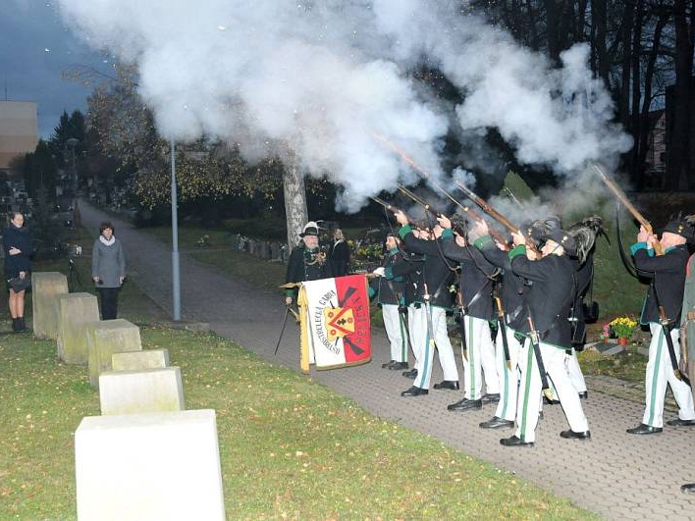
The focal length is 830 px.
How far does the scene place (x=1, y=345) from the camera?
1266cm

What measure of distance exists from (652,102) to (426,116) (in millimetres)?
30702

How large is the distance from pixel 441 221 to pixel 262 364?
3651 mm

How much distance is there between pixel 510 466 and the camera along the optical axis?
6915 mm

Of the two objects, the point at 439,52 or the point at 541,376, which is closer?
the point at 541,376

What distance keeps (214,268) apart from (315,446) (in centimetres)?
2269

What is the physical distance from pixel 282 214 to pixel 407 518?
36.2 m

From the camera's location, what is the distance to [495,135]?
16158mm

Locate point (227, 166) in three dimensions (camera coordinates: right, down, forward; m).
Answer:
(-2.71, -2.12, 18.55)

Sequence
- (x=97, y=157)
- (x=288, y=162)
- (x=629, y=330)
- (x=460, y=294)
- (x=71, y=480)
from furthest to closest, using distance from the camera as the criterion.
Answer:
(x=97, y=157)
(x=288, y=162)
(x=629, y=330)
(x=460, y=294)
(x=71, y=480)

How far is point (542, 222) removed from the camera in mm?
7792

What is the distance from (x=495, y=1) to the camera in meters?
17.6

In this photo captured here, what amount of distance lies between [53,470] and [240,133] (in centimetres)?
780

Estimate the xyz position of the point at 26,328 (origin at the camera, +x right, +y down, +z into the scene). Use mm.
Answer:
(-5626, 1189, 14451)

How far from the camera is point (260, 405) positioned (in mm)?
8815

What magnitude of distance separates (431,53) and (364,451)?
5.49 metres

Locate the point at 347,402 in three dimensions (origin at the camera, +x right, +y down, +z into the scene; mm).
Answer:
(-6, 1554, 9008)

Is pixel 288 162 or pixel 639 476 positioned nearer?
pixel 639 476

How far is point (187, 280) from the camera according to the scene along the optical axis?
85.6ft

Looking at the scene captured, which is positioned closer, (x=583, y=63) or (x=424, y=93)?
(x=583, y=63)

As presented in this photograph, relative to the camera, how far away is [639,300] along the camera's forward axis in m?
13.0

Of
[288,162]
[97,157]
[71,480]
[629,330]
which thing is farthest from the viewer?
[97,157]

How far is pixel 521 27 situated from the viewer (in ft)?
64.0
